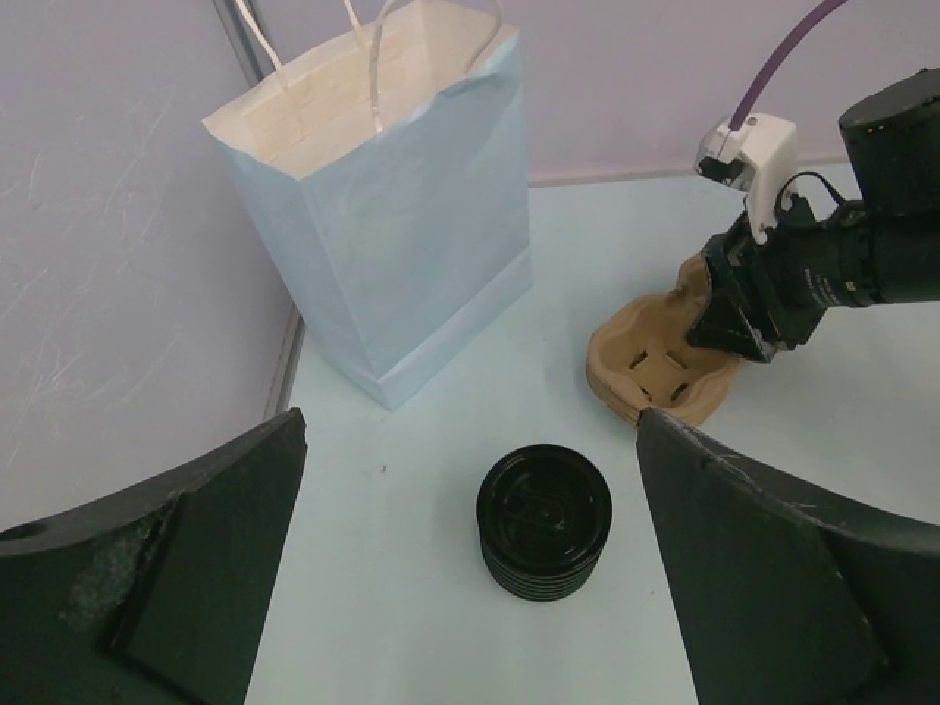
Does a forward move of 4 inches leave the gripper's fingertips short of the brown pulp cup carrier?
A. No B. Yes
B.
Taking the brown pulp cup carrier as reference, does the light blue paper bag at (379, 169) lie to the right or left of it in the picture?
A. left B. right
A.
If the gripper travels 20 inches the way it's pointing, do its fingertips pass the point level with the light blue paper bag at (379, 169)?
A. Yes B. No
A.
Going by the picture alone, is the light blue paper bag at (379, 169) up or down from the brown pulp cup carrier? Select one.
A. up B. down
A.
